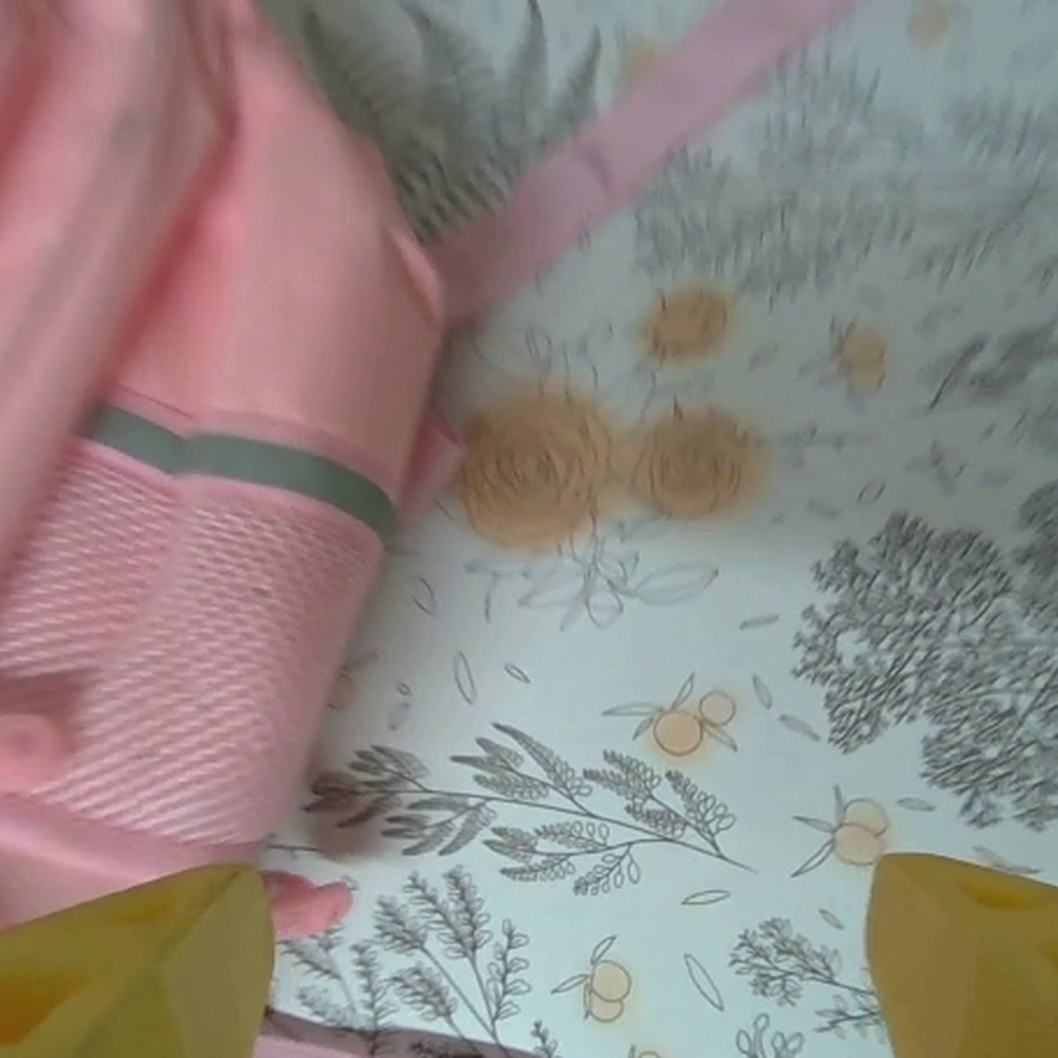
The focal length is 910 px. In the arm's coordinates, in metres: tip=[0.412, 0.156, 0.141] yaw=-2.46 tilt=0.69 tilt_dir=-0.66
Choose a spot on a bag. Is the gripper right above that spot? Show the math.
Bag: pixel (129, 308)
Going straight down, the gripper lands at: (664, 828)
Error right in the image ≈ -0.096 m
Error up in the image ≈ 0.105 m
Image right, in the arm's axes = (cos(yaw), sin(yaw)) = (cos(-2.46), sin(-2.46)) = (-0.777, -0.630)
Image up, in the arm's axes = (-sin(yaw), cos(yaw)) = (0.630, -0.777)
Move = error right × image right + error up × image up = -0.096 × (-0.777, -0.630) + 0.105 × (0.630, -0.777) = (0.141, -0.021) m
Target = tip + move = (0.412, 0.156) + (0.141, -0.021) = (0.553, 0.135) m
Distance to move = √(0.141² + (-0.021)²) = 0.143 m
Lined up (within 0.02 m)? 0.143 ≥ 0.02, so no
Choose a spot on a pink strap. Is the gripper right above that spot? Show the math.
Pink strap: pixel (589, 175)
Going straight down, the gripper lands at: (664, 828)
Error right in the image ≈ -0.013 m
Error up in the image ≈ 0.176 m
Image right, in the arm's axes = (cos(yaw), sin(yaw)) = (cos(-2.46), sin(-2.46)) = (-0.777, -0.630)
Image up, in the arm's axes = (-sin(yaw), cos(yaw)) = (0.630, -0.777)
Move = error right × image right + error up × image up = -0.013 × (-0.777, -0.630) + 0.176 × (0.630, -0.777) = (0.121, -0.129) m
Target = tip + move = (0.412, 0.156) + (0.121, -0.129) = (0.533, 0.027) m
Distance to move = √(0.121² + (-0.129)²) = 0.177 m
Lined up (within 0.02 m)? 0.177 ≥ 0.02, so no
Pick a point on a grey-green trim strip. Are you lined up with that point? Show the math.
Grey-green trim strip: pixel (208, 454)
Going straight down, the gripper lands at: (664, 828)
Error right in the image ≈ -0.080 m
Error up in the image ≈ 0.075 m
Image right, in the arm's axes = (cos(yaw), sin(yaw)) = (cos(-2.46), sin(-2.46)) = (-0.777, -0.630)
Image up, in the arm's axes = (-sin(yaw), cos(yaw)) = (0.630, -0.777)
Move = error right × image right + error up × image up = -0.080 × (-0.777, -0.630) + 0.075 × (0.630, -0.777) = (0.109, -0.008) m
Target = tip + move = (0.412, 0.156) + (0.109, -0.008) = (0.521, 0.148) m
Distance to move = √(0.109² + (-0.008)²) = 0.109 m
Lined up (within 0.02 m)? 0.109 ≥ 0.02, so no
